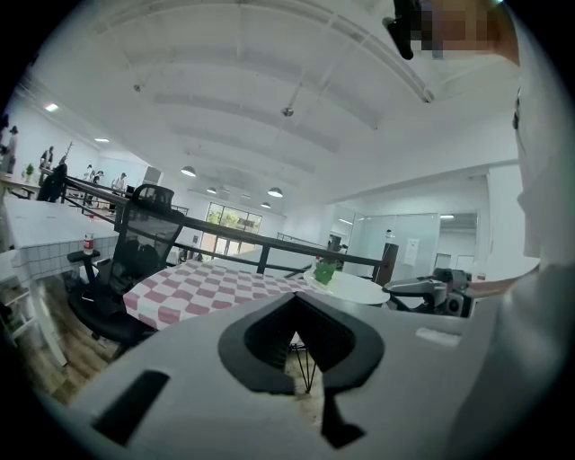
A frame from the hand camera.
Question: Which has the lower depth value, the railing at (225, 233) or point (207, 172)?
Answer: railing at (225, 233)

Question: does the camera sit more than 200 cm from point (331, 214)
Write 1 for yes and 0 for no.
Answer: 1

